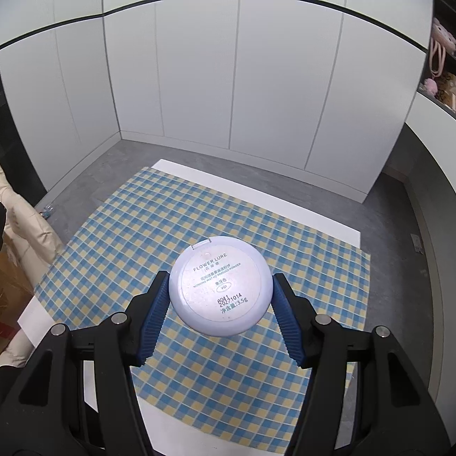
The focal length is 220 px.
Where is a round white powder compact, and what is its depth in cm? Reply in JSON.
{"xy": [220, 285], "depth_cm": 10.6}
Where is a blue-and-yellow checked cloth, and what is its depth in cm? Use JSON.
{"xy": [239, 388], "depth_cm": 23.7}
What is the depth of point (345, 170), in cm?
105.3
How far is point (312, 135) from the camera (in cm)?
99.4
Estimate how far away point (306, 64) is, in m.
0.73
